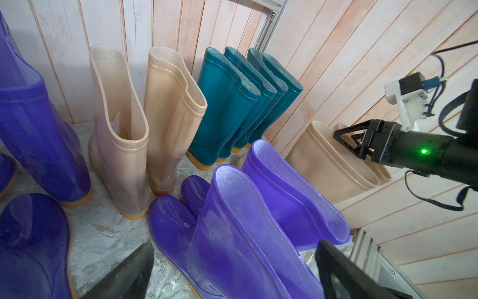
<question>what in-plane offset gets the end effector aligned with the purple rain boot seen at (233,252) in the wrist cam view</question>
<answer>Left by 0.1 inches, then down by 3.1 inches</answer>
